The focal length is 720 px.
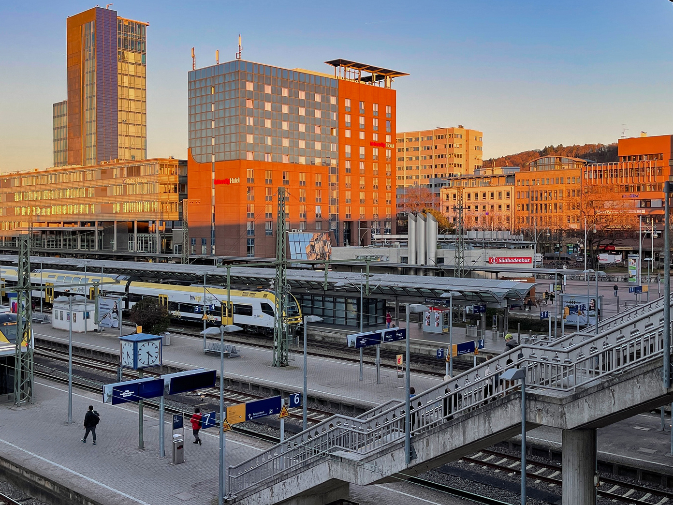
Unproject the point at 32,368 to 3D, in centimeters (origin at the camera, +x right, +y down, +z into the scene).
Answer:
(-1144, 440, 2842)

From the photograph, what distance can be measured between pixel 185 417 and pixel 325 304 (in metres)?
21.6

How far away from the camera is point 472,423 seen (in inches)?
553

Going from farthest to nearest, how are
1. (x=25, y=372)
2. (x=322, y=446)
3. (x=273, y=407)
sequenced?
1. (x=25, y=372)
2. (x=273, y=407)
3. (x=322, y=446)

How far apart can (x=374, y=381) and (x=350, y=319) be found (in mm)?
15781

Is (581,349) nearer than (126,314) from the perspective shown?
Yes

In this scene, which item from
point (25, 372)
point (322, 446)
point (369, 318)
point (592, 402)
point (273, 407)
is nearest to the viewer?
point (592, 402)

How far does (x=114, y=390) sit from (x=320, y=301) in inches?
1112

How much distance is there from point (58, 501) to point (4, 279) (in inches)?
2089

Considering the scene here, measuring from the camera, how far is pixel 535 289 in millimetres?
69888

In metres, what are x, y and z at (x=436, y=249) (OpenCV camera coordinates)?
(9.58, -0.29, 68.63)

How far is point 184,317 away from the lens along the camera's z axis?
48.7 meters

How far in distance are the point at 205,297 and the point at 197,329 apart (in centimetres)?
519

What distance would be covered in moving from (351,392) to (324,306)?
1964cm

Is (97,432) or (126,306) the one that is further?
(126,306)

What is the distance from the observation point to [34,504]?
19203 mm

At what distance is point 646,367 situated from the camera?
1186 cm

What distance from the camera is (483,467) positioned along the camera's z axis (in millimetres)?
20592

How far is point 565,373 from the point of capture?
13222 mm

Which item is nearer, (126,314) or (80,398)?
(80,398)

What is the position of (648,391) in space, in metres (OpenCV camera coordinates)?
(5.26, 2.34, 11.85)

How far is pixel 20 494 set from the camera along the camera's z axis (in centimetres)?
2002

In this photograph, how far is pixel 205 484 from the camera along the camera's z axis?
62.7 feet
